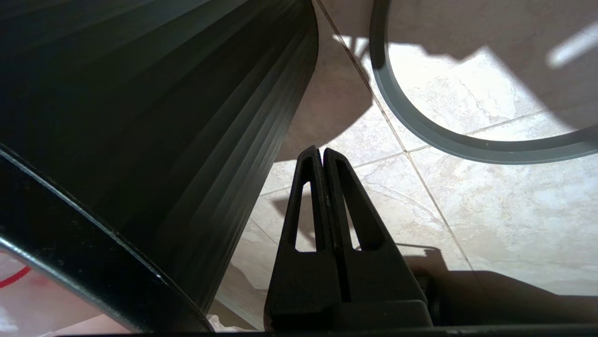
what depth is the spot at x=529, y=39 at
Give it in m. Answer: Estimated at 0.242 meters.
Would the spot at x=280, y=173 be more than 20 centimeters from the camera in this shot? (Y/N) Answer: Y
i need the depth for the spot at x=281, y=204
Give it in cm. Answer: It's roughly 49.4 centimeters from the lens.
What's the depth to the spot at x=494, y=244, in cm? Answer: 40.7 centimeters, roughly.
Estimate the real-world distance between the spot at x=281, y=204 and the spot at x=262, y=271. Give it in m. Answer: ~0.254 meters
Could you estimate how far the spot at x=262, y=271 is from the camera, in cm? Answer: About 67.5 centimeters from the camera.
